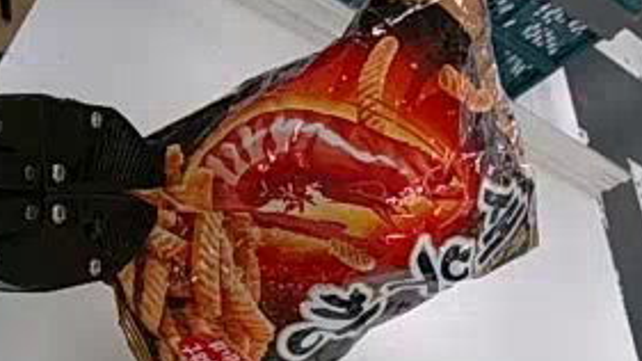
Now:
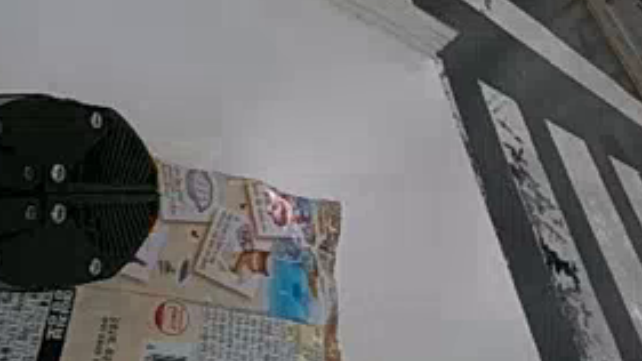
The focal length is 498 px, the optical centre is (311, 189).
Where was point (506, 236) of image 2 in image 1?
out of view
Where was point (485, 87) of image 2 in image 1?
[636, 168]
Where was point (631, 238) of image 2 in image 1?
out of view
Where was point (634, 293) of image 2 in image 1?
out of view
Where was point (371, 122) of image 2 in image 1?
[520, 296]
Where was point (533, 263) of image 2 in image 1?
out of view
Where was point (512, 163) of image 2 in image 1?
out of view
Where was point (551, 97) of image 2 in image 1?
out of view
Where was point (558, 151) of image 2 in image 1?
out of view
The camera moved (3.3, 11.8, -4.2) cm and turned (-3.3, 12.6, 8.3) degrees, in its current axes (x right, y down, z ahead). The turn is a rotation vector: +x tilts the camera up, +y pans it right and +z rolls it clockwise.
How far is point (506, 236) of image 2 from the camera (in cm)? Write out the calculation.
Same point in image 1: out of view, so can't triangulate
Estimated depth: about 219.8 cm
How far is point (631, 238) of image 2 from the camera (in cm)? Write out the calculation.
Same point in image 1: out of view, so can't triangulate
Estimated depth: about 322.4 cm
